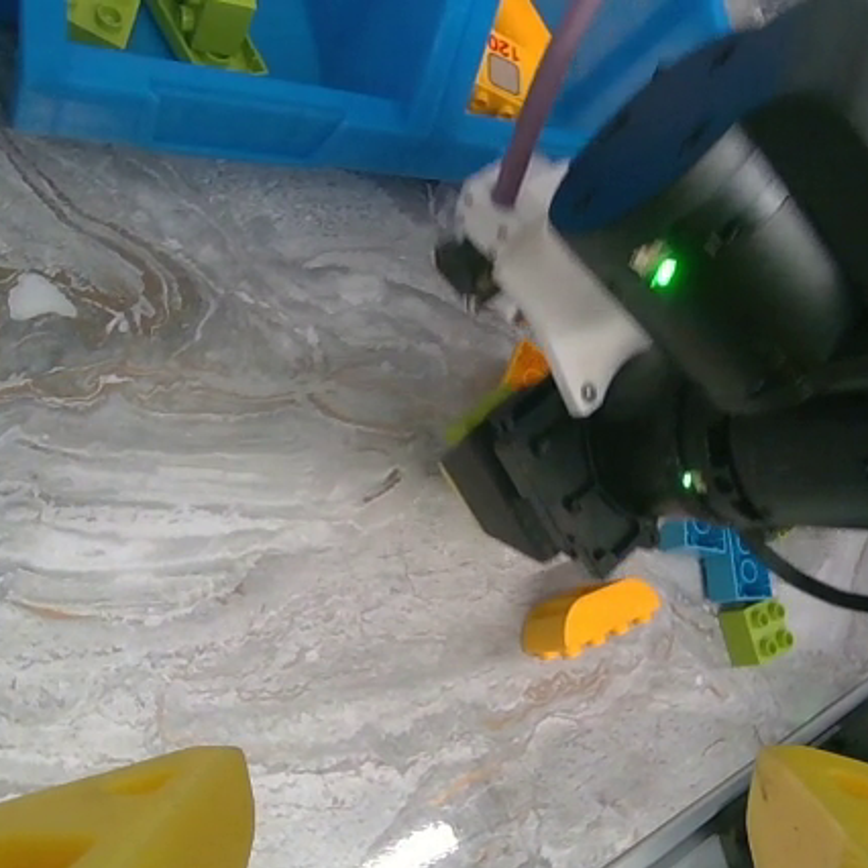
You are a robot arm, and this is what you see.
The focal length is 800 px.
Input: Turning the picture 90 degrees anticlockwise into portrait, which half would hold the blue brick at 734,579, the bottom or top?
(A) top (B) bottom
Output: (A)
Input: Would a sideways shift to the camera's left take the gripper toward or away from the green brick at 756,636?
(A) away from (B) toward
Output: (A)
